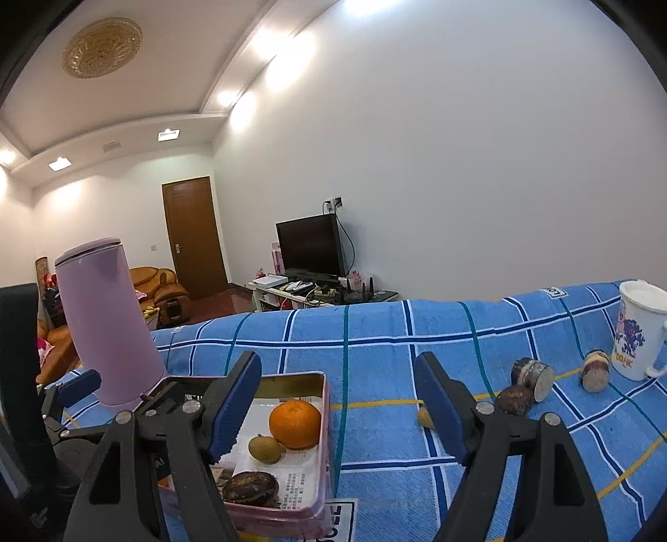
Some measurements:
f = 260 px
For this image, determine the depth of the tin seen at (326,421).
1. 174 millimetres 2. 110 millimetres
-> 1. 174 millimetres
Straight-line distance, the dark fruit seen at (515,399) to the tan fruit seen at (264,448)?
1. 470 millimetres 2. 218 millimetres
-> 2. 218 millimetres
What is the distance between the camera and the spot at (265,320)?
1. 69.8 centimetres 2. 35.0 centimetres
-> 2. 35.0 centimetres
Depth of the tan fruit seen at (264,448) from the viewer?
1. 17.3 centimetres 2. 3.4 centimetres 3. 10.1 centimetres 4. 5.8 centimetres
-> 1. 17.3 centimetres
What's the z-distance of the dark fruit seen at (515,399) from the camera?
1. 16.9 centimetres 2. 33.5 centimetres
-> 1. 16.9 centimetres
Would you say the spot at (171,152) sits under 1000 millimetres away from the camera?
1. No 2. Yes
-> 1. No
